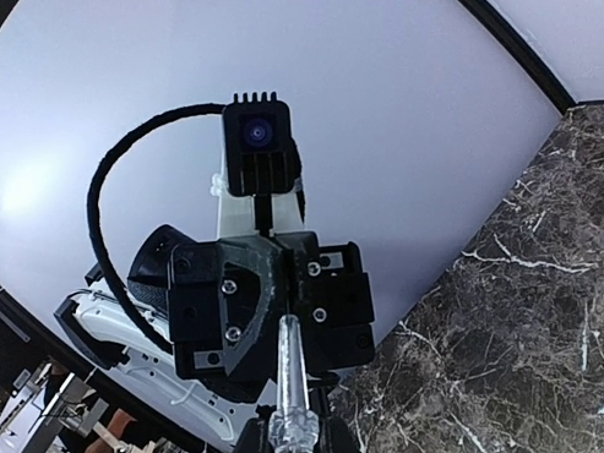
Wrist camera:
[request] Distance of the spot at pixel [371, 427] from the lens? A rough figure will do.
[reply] Maybe 56 centimetres.
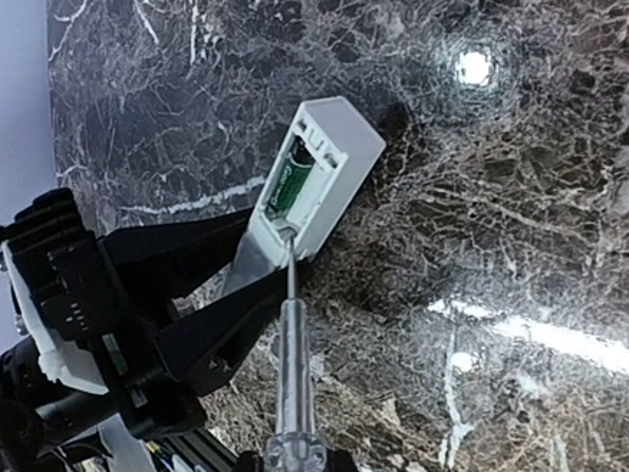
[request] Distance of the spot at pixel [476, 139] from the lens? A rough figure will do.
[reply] Maybe 17 centimetres.
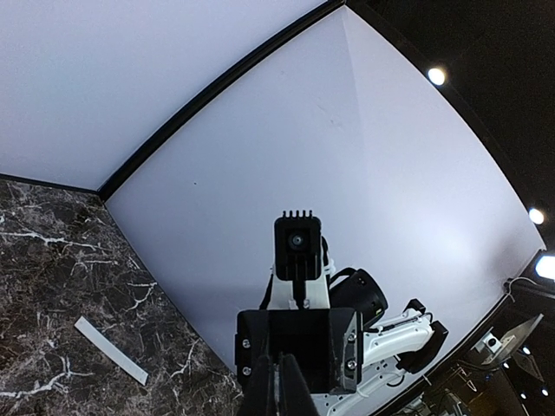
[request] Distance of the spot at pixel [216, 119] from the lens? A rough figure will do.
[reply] Maybe 79 centimetres.
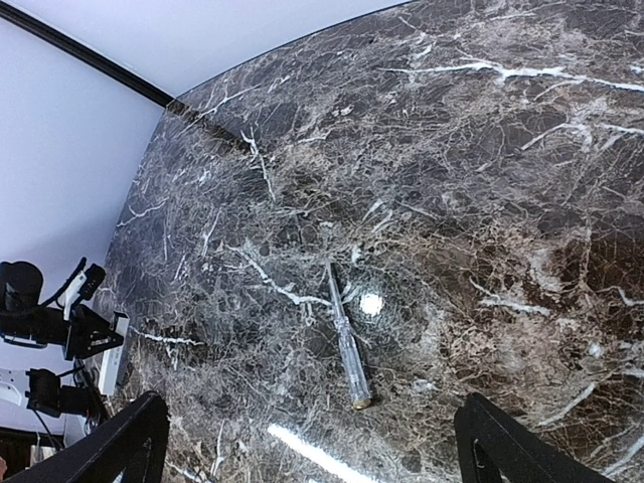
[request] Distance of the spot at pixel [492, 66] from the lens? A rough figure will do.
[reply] Maybe 25 centimetres.
